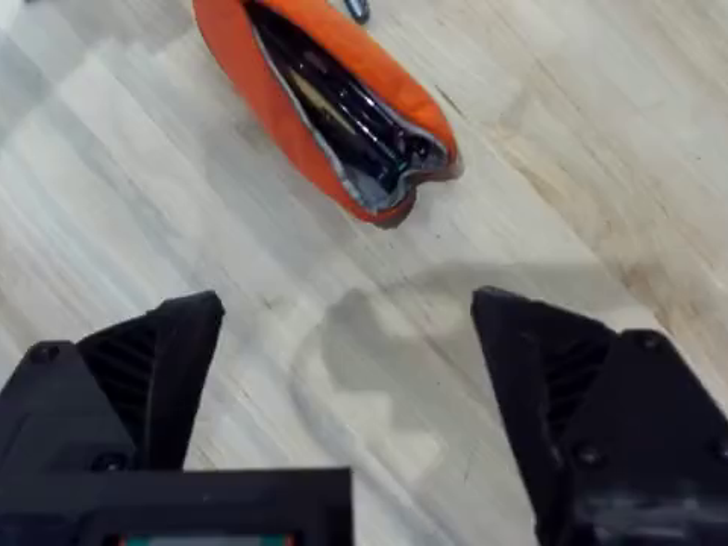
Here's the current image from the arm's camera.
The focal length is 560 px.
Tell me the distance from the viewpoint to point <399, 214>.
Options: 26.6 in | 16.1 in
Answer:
16.1 in
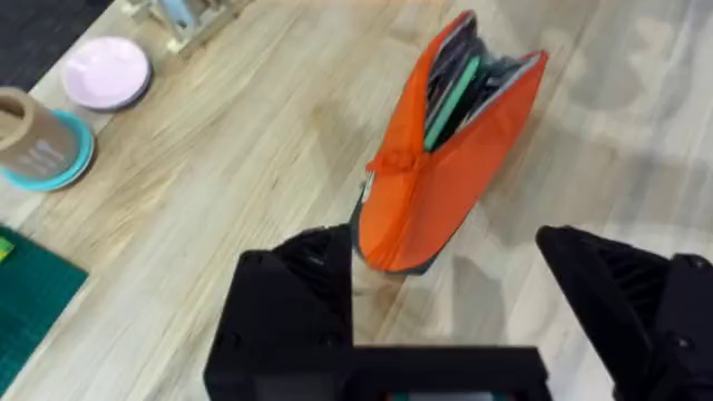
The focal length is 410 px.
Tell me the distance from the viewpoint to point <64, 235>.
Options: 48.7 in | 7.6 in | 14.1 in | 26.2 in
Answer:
14.1 in
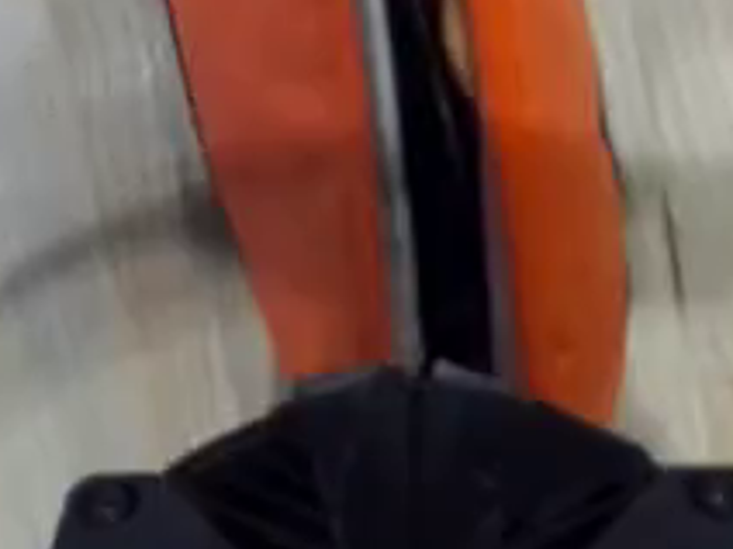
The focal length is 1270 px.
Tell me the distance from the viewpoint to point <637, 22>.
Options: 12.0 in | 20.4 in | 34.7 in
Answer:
12.0 in
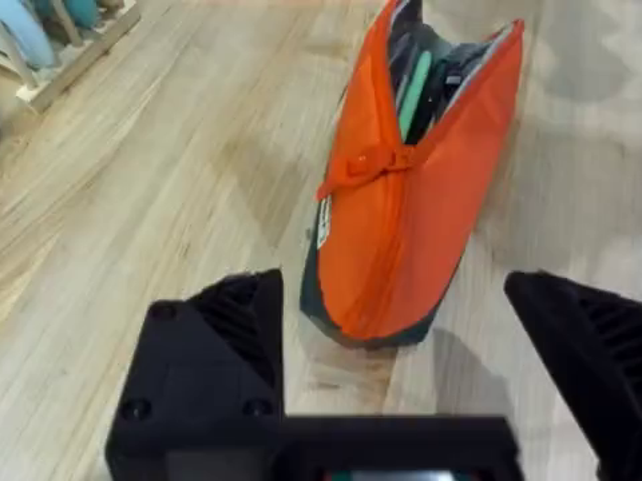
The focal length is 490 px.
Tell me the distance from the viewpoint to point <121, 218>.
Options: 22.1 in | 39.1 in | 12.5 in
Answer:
12.5 in
